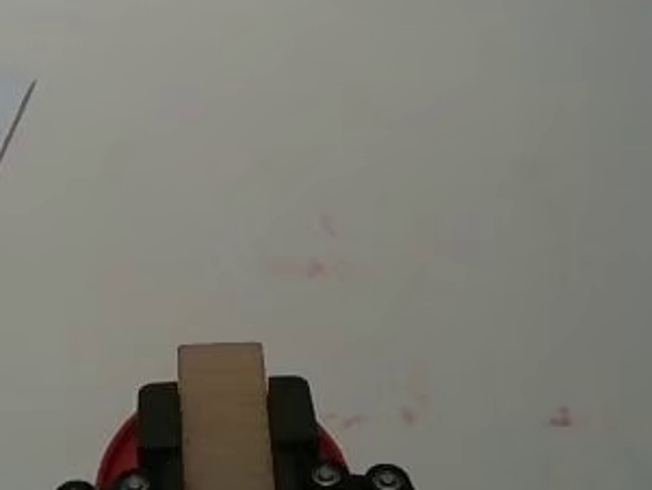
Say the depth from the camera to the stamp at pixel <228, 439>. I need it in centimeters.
15.6 centimeters
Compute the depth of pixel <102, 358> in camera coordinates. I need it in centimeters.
23.5 centimeters
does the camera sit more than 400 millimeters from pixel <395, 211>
no
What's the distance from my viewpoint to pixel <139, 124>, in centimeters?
29.0 centimeters
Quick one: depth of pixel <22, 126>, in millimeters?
277 millimeters
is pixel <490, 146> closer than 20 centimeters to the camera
no
